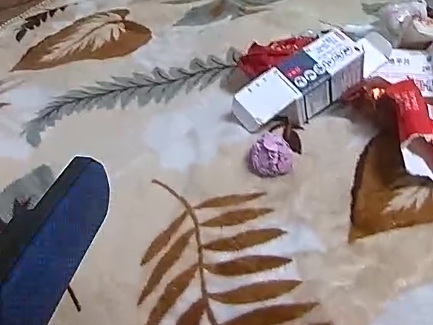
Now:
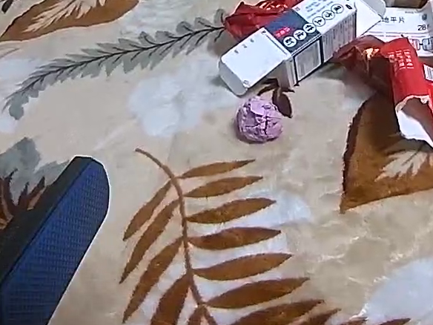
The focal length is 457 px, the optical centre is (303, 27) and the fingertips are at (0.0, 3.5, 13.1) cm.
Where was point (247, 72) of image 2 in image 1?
[259, 109]
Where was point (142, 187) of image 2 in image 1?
[159, 216]
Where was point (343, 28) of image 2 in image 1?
[351, 69]
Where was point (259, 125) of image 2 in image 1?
[272, 161]
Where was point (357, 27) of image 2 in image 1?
[364, 68]
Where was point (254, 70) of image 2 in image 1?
[266, 107]
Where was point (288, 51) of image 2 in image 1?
[299, 90]
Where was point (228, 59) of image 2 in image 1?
[241, 97]
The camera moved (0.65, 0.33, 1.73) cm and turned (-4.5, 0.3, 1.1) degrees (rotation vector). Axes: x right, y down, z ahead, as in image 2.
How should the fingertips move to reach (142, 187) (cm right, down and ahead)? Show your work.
Same point in image 1: (159, 216)
Lens distortion: noticeable, but triangulation still works here
Corrected for the turn = (159, 216) rotated by (4.5, -0.3, -1.1) degrees = (164, 178)
Parallax in x = 164 - 142 = 22 px
Pixels from centre = 164 - 303 = -139 px
Depth = (focal length · move right - pixels from centre · move ahead) / parallax = (457 · 0.65 - (-139) · 1.73) / 22 = (297.05 - (-240.47)) / 22 = 537.52 / 22 = 24.4 cm
Right of the camera ≈ -9.4 cm
Down from the camera ≈ 9.3 cm
Offset = (right, down, depth) - fingertips = (-9.4, 9.3, 24.4) - (0.0, 3.5, 13.1) = (-9.4, 5.8, 11.3) cm
Would the fingertips close on that exact spot? no
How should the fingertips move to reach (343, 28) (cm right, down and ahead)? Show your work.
Same point in image 1: (351, 69)
Lens distortion: small
Corrected for the turn = (351, 69) rotated by (4.5, -0.3, -1.1) degrees = (349, 32)
Parallax in x = 349 - 343 = 6 px, too small to triangulate
Depth ≈ 36.0 cm
Right of the camera = (x - centre x) · depth / focal length = (343 - 303) · 36.0 / 457 = 3.2 cm
Down from the camera = (y - centre y) · depth / focal length = (28 - 27) · 36.0 / 457 = 0.1 cm
Offset = (right, down, depth) - fingertips = (3.2, 0.1, 36.0) - (0.0, 3.5, 13.1) = (3.2, -3.4, 22.9) cm
Would the fingertips close on that exact spot? no
